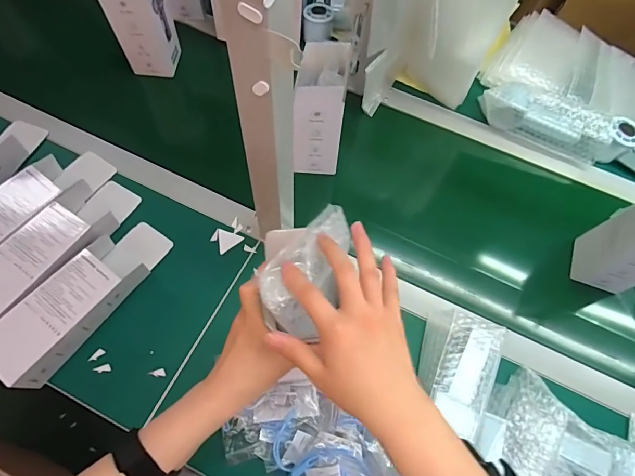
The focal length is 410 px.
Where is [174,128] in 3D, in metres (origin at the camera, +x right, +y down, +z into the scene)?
(-0.314, -0.241, 0.892)

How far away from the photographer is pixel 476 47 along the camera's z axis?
0.63 meters

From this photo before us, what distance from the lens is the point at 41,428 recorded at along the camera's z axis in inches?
57.38

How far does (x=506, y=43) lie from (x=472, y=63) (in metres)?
0.18

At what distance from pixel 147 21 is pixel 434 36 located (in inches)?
17.58

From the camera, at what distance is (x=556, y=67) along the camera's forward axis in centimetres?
73.4

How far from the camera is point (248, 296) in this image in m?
0.37

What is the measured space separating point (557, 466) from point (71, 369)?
59.9 centimetres

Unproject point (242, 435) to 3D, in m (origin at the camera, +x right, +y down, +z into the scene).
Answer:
(-0.092, 0.242, 0.498)

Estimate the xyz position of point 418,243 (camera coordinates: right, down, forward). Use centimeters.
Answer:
(27.3, 1.5, 110.1)

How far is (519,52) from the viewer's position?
2.419 ft

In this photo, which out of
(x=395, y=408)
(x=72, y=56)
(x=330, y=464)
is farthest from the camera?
(x=72, y=56)

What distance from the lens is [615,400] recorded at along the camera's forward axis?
785 millimetres

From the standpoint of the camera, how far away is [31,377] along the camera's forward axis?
0.48 meters

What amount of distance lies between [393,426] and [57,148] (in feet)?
2.29

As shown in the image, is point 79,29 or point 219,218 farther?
point 79,29

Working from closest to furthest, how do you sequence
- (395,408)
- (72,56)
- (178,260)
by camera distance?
(395,408)
(178,260)
(72,56)

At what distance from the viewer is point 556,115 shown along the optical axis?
668 mm

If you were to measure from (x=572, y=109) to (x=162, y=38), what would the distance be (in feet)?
2.28

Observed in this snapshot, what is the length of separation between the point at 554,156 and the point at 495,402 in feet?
1.47

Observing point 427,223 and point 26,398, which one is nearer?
point 427,223

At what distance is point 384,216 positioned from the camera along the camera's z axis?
107.8cm

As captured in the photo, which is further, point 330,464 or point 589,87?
point 589,87
